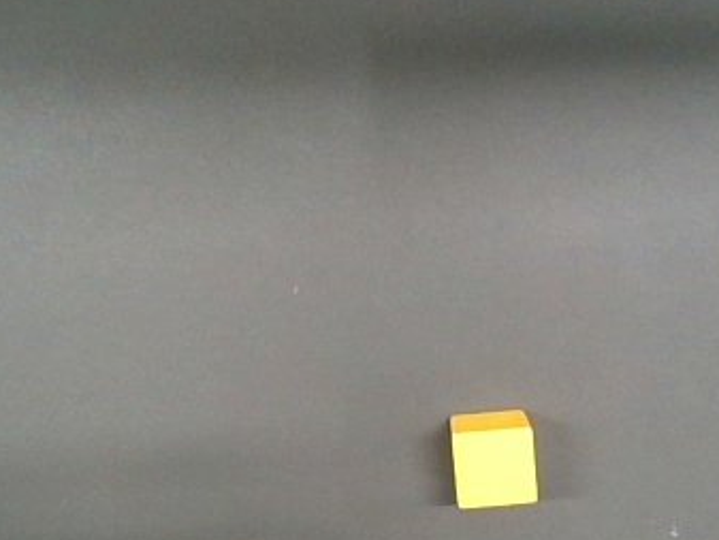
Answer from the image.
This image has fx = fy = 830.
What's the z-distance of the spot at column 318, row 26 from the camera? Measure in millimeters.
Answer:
Around 549 mm.
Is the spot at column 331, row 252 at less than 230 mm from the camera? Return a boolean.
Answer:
False
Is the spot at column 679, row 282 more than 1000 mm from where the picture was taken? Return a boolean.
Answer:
False
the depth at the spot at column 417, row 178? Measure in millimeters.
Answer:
Around 549 mm.
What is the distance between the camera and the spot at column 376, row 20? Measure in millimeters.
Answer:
Around 546 mm.
